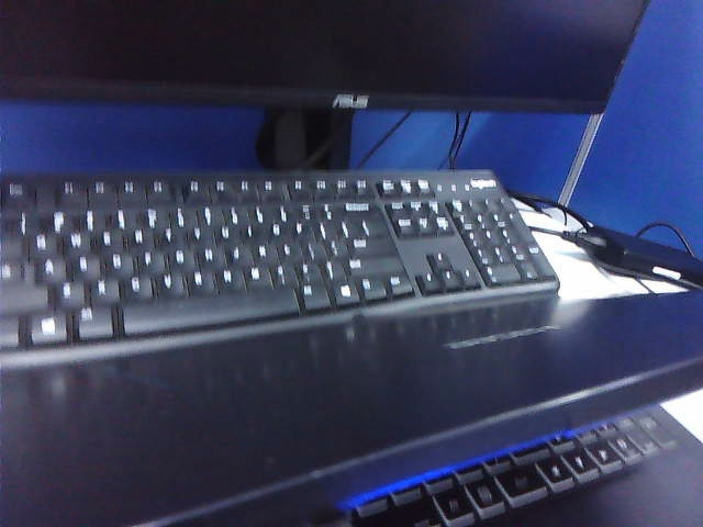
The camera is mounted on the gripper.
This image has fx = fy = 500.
(1) Less than 0.1 metres from the camera: is that where point 198,334 is? Yes or no?
Solution: no
(2) Camera distance of point 639,448 in m?
Solution: The distance between the lens and point 639,448 is 0.284 metres.
(3) Distance of point 322,74 from the lens in m?
Solution: In camera coordinates, point 322,74 has a depth of 0.358 metres.
(4) Give me the direct distance from point 3,359 to point 322,74. Use m.
Solution: In the real scene, point 3,359 and point 322,74 are separated by 0.266 metres, point to point.
